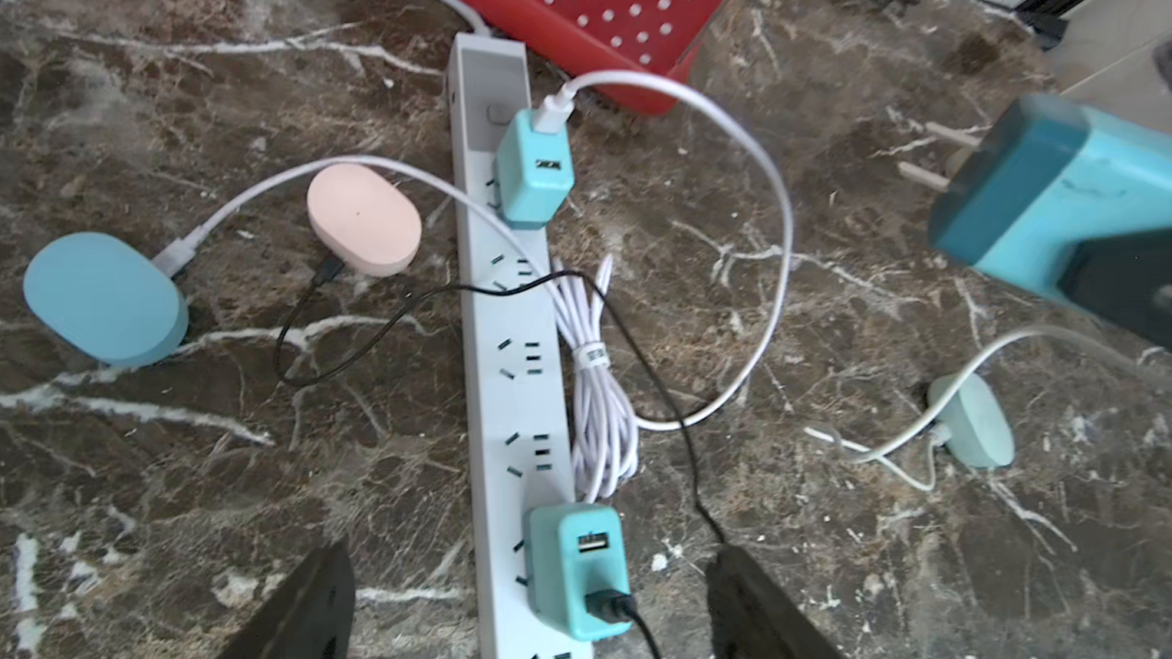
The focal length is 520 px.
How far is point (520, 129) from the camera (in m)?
0.240
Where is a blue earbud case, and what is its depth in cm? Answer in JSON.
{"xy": [106, 299], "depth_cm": 21.2}
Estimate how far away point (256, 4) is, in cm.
30.4
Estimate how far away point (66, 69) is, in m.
0.259
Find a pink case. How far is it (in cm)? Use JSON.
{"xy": [363, 219], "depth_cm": 25.7}
